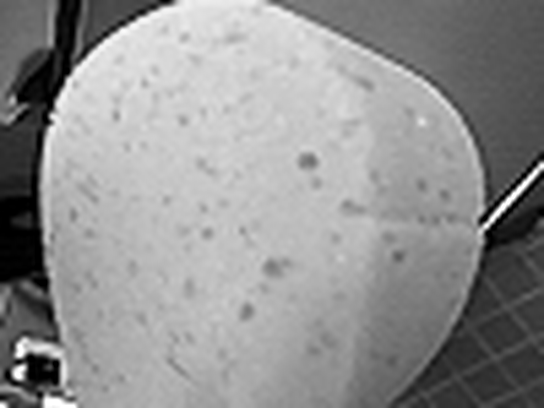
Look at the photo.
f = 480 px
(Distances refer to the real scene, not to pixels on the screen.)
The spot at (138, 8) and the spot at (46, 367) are 35.5 cm apart.
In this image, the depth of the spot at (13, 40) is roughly 43.3 cm.
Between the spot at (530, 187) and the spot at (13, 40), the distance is 45.7 cm.
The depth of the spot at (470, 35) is 36.7 cm.
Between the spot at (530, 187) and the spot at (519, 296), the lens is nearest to the spot at (530, 187).
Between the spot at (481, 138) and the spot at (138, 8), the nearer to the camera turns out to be the spot at (481, 138).
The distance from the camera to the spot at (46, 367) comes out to 42.2 cm.
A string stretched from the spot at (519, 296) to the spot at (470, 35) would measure 42.6 cm.
